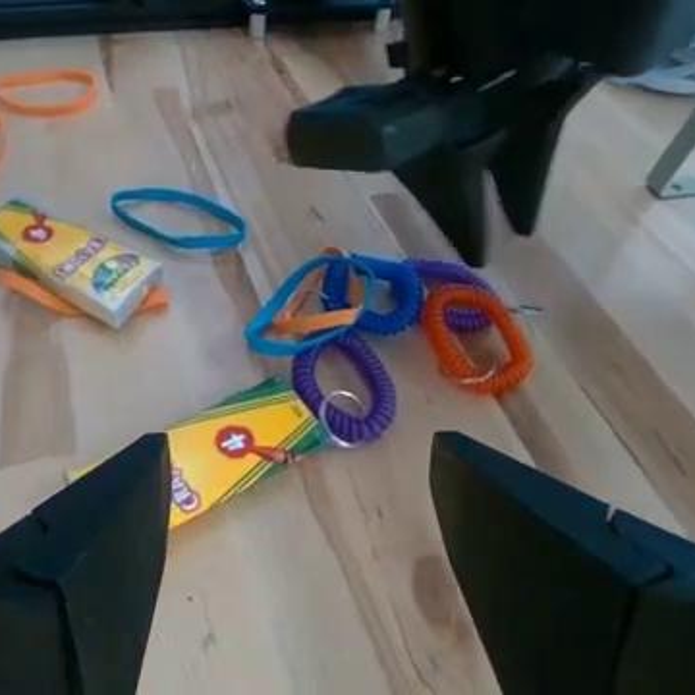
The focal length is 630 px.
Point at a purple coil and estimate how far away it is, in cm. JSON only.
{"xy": [354, 427], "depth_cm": 25.9}
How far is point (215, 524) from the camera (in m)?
0.235
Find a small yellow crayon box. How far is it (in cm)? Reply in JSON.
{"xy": [24, 240], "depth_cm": 30.0}
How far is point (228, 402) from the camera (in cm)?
25.6
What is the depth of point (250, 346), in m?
0.288
